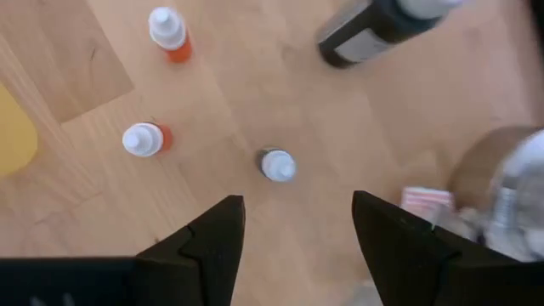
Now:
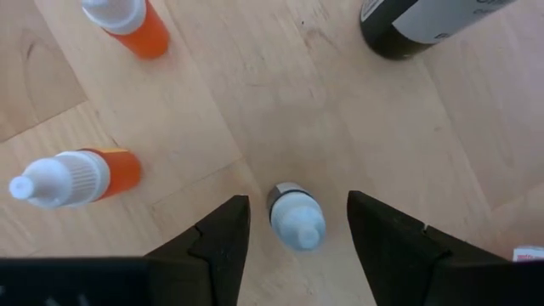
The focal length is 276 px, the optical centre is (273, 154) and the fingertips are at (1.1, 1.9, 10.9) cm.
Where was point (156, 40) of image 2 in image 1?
[186, 51]
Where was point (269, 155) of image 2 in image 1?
[257, 128]
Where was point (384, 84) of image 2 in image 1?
[331, 84]
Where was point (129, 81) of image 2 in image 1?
[163, 76]
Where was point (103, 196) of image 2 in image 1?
[158, 152]
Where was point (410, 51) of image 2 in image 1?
[347, 64]
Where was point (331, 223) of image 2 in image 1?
[299, 167]
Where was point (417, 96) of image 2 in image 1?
[352, 92]
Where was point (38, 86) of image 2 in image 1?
[100, 78]
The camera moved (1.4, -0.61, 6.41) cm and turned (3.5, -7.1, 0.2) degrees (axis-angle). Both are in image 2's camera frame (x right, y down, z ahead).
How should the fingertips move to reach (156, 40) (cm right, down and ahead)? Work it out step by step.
Match in image 1: (186, 51)
Lens distortion: small
Without the rotation = (186, 51) rotated by (-3.5, 7.1, -0.2) degrees = (223, 73)
Shift in x = 223 - 156 = 67 px
Pixels from centre = 223 - 273 = -50 px
Depth = (focal length · move right - pixels from centre · move ahead) / shift = (276 · 1.4 - (-50) · 6.41) / 67 = (386.4 - (-320.5)) / 67 = 706.9 / 67 = 10.6 cm
Right of the camera = (x - centre x) · depth / focal length = (156 - 273) · 10.6 / 276 = -4.5 cm
Down from the camera = (y - centre y) · depth / focal length = (40 - 154) · 10.6 / 276 = -4.4 cm
Offset = (right, down, depth) - fingertips = (-4.5, -4.4, 10.6) - (1.1, 1.9, 10.9) = (-5.6, -6.3, -0.3) cm
Between the fingers? no
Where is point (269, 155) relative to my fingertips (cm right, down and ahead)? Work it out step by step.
Match in image 1: (257, 128)
Lens distortion: small
Without the rotation = (257, 128) rotated by (-3.5, 7.1, -0.2) degrees = (291, 145)
Shift in x = 291 - 269 = 22 px
Pixels from centre = 291 - 273 = 18 px
Depth = (focal length · move right - pixels from centre · move ahead) / shift = (276 · 1.4 - 18 · 6.41) / 22 = (386.4 - 115.38) / 22 = 271.02 / 22 = 12.3 cm
Right of the camera = (x - centre x) · depth / focal length = (269 - 273) · 12.3 / 276 = -0.2 cm
Down from the camera = (y - centre y) · depth / focal length = (155 - 154) · 12.3 / 276 = 0.0 cm
Offset = (right, down, depth) - fingertips = (-0.2, 0.0, 12.3) - (1.1, 1.9, 10.9) = (-1.3, -1.9, 1.4) cm
Between the fingers? no
